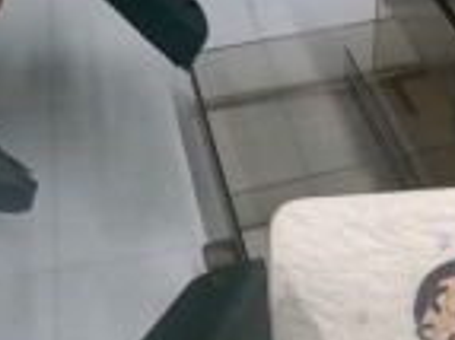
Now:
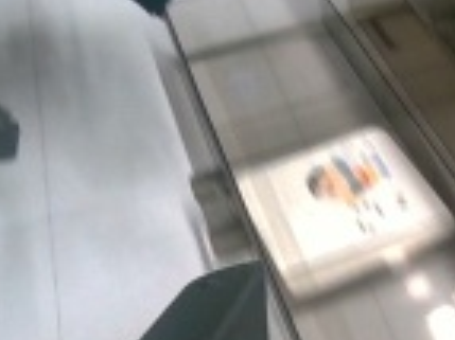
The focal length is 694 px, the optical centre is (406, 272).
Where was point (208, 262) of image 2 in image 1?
hidden
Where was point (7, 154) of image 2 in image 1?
[22, 208]
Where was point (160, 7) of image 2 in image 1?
[187, 63]
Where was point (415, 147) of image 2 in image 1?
hidden
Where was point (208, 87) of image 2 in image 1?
[225, 138]
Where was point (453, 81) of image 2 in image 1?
out of view
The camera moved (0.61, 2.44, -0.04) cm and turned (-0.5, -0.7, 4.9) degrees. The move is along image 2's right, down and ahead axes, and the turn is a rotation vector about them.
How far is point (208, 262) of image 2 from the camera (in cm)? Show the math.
Match in image 1: hidden, so can't triangulate
Depth by eye: about 22.1 cm
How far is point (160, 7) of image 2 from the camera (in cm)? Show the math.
Match in image 1: (187, 63)
Lens distortion: small
Corrected for the turn = (187, 63) rotated by (0.5, 0.7, -4.9) degrees = (178, 76)
Disparity in y = 76 - 7 = 69 px
Pixels from centre = 76 - 272 = -196 px
Depth = (focal length * move down - pixels from centre * move ahead) / disparity = (694 * 2.44 - (-196) * (-0.04)) / 69 = (1693.36 - 7.84) / 69 = 1685.52 / 69 = 24.4 cm
